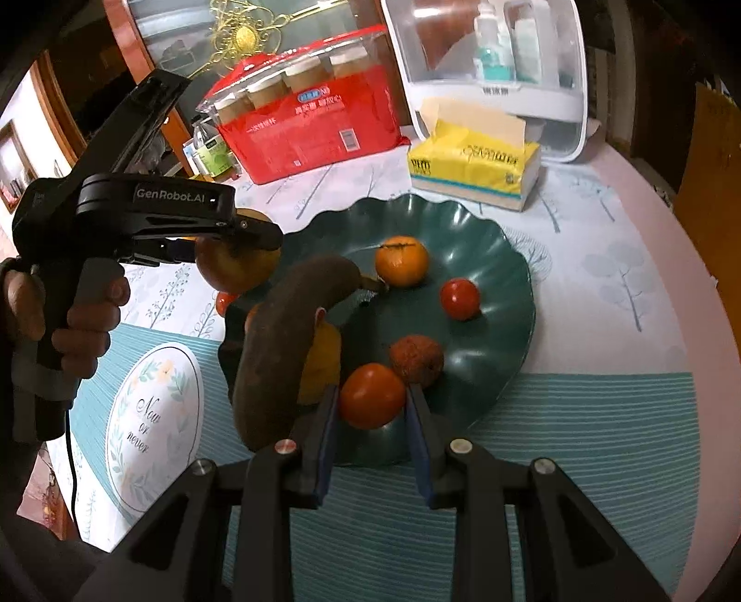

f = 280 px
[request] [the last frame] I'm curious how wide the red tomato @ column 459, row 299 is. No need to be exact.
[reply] Approx. 1 in.
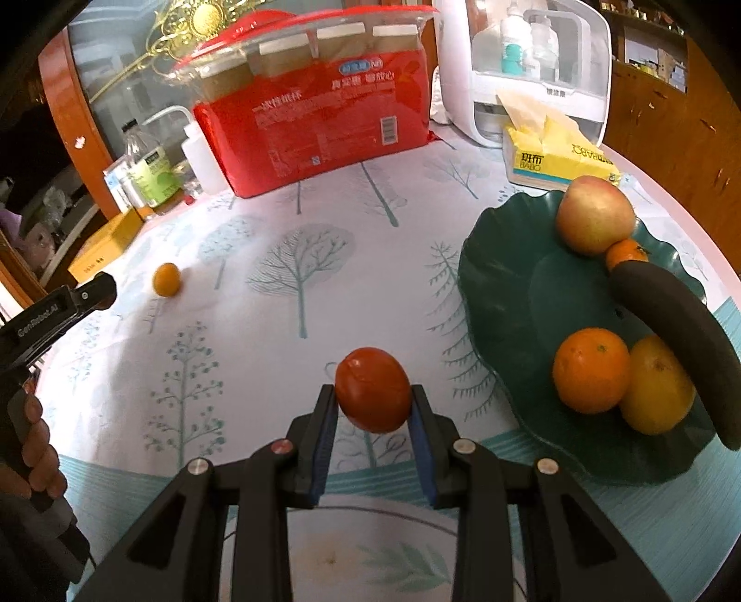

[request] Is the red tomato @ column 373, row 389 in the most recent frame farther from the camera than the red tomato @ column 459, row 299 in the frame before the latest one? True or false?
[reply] False.
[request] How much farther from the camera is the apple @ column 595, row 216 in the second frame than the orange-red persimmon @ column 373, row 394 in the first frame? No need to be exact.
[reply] 1 in.
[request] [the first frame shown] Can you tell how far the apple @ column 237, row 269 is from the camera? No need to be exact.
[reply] Approx. 7 in.
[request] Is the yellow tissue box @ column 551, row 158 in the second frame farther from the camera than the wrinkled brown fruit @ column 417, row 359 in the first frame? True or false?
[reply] True.
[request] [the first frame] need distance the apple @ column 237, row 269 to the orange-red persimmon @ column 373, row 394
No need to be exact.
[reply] Approx. 5 in.
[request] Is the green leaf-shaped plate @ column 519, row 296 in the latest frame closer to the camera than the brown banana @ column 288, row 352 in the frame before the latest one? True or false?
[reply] False.
